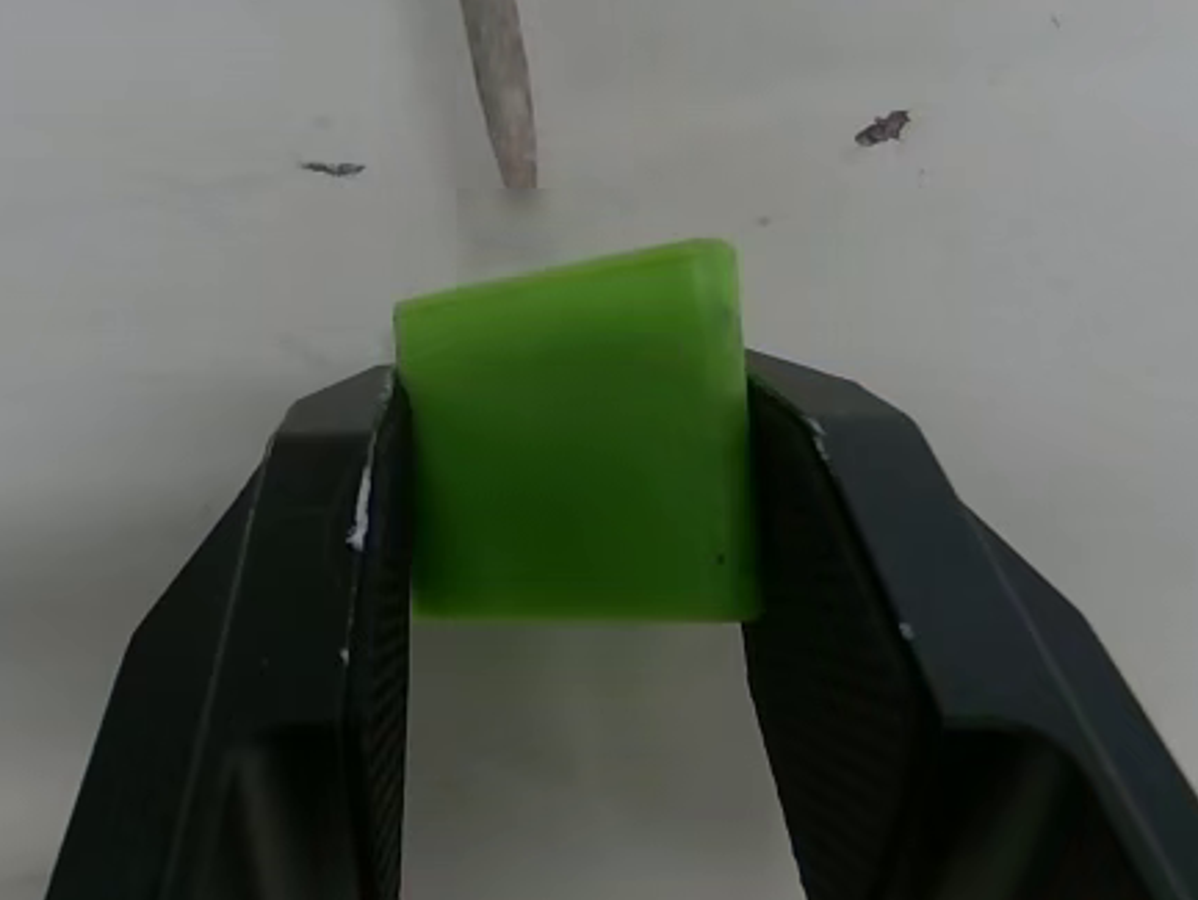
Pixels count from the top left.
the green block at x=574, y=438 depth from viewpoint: 8 cm
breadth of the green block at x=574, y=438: 3 cm
